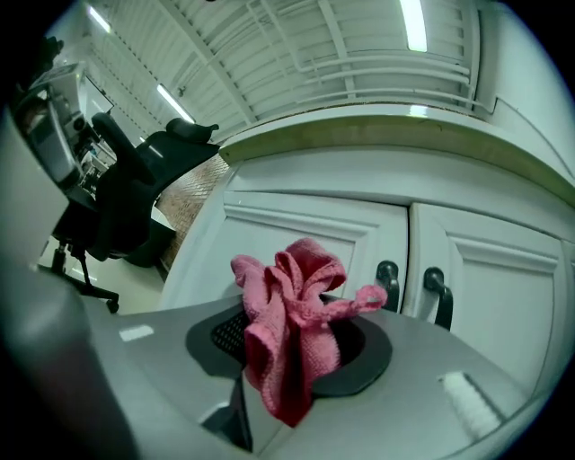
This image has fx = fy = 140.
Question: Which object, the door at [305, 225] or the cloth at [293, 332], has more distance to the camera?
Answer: The door

